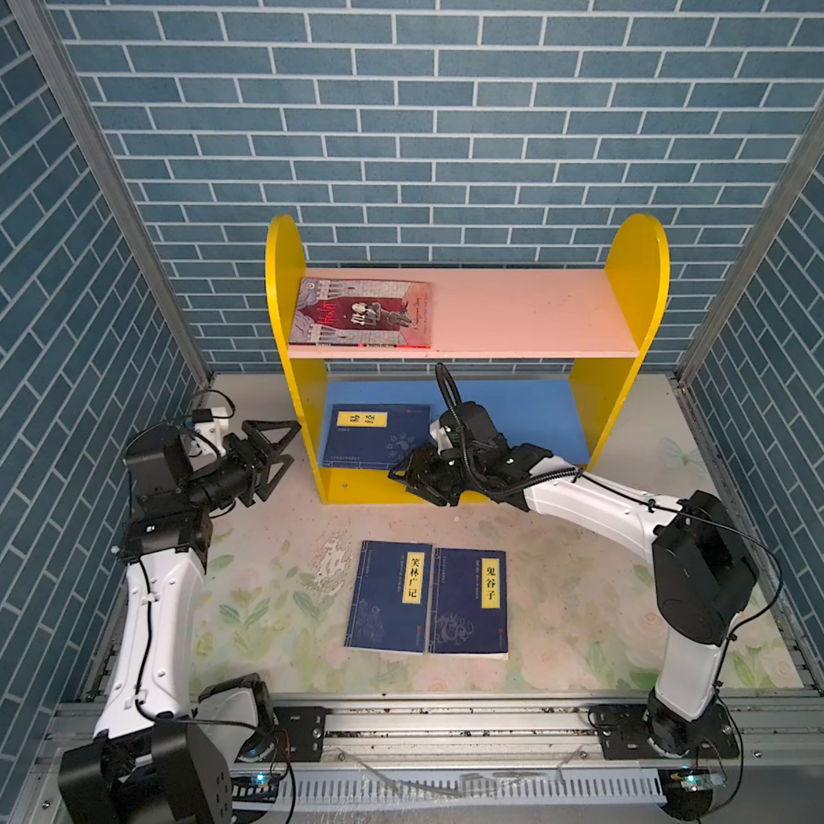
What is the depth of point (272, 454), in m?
0.662
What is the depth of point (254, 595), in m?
0.895
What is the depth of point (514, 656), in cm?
82.6
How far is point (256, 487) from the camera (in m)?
0.690
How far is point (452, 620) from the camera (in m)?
0.857
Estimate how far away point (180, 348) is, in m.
1.191
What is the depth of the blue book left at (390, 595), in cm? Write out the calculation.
Endpoints: (349, 592), (430, 598)
Actual size ≈ 14.3 cm
Size in the image = √((430 − 349)² + (598 − 592)²) = 81 px
Focal length ≈ 510 px
Depth = focal length × actual size / size in the image = 510 × 14.3 / 81 = 90.0 cm
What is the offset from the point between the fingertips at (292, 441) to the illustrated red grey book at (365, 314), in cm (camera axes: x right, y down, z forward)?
11.1, -18.7, -1.6
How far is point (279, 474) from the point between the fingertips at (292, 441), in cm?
5.4
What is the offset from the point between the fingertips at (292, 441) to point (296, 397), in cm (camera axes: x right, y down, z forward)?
0.2, -6.5, 1.2
